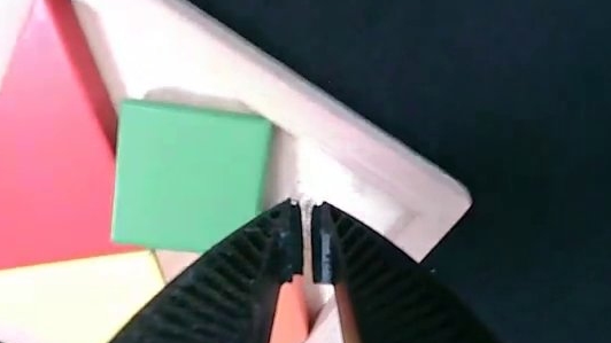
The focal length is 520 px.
distance from camera to the square wooden tray near <358, 150> - 132 millimeters
the green square near <188, 174> distance to camera - 132 millimeters
the green square near <188, 174> grasp width - 37 millimeters
range the green square near <188, 174> to the square wooden tray near <358, 150> - 44 millimeters
measured depth of the red triangle near <37, 157> - 135 millimeters
